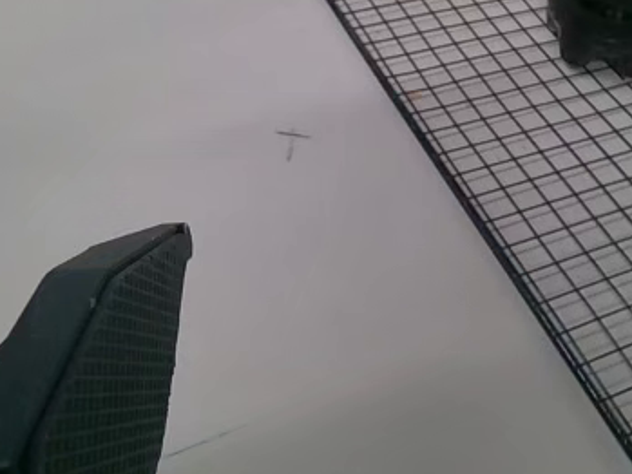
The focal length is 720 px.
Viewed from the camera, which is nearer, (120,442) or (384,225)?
(120,442)

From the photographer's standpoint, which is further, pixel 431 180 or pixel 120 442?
pixel 431 180

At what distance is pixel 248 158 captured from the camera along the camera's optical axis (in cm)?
28.1

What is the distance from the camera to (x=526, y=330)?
233 millimetres

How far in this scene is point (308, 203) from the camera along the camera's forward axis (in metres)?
0.267

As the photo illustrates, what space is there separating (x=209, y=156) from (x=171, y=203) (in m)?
0.027

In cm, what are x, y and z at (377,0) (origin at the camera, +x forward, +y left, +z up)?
(34.8, -3.1, 11.8)

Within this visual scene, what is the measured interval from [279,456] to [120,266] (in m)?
0.140

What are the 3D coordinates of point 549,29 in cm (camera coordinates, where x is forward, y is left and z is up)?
(33.1, -11.2, 10.0)

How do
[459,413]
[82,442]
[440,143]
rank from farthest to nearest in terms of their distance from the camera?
[440,143] > [459,413] > [82,442]

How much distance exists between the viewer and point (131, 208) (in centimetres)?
26.5

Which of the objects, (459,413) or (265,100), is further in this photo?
(265,100)

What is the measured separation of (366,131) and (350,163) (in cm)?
2.0

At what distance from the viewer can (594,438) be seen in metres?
0.210

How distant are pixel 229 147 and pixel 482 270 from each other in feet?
0.363

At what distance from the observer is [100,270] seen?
0.262 ft

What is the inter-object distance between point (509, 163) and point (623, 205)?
46 mm

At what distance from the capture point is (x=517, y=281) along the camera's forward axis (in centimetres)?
24.3

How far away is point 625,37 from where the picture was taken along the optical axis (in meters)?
0.290

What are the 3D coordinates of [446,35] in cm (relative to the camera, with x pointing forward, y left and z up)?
(33.1, -6.2, 9.6)

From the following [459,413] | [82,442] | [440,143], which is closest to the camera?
[82,442]

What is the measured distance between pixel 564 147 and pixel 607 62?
61 millimetres

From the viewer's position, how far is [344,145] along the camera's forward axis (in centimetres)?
28.6
